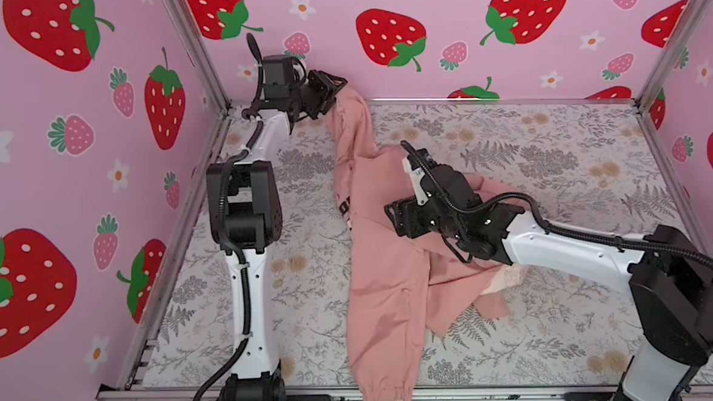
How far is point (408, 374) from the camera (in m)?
0.781
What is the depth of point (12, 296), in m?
0.620
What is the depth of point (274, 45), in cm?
112.8
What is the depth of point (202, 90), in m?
1.187
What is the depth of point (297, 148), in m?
1.140
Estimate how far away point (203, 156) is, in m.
1.188
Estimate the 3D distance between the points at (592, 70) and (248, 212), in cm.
96.1
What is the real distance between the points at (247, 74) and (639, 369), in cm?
108.8
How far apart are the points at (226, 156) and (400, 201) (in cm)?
58.3
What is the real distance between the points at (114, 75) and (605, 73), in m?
1.157
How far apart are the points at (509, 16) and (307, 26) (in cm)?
49.5
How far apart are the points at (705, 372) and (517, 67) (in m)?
0.769
